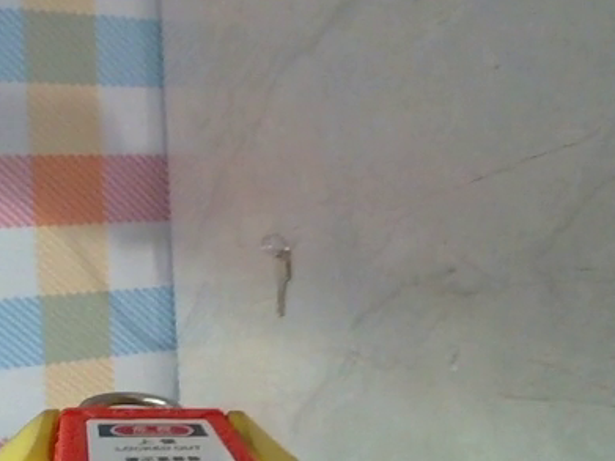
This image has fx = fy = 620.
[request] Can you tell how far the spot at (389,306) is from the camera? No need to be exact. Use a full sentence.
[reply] The spot at (389,306) appears at a camera distance of 360 millimeters.
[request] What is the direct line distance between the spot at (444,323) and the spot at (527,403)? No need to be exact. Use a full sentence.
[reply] The distance separating the spot at (444,323) and the spot at (527,403) is roughly 60 millimeters.
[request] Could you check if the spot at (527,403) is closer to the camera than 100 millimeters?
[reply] no
